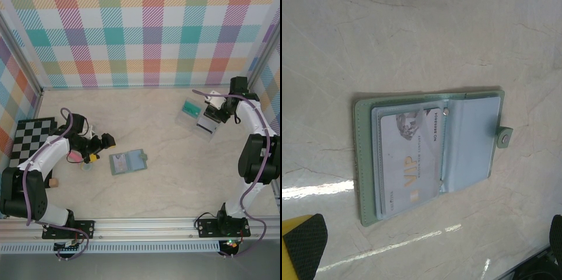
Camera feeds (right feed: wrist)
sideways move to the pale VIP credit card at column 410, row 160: Left 21 millimetres
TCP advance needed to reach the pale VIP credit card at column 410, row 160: 93 millimetres
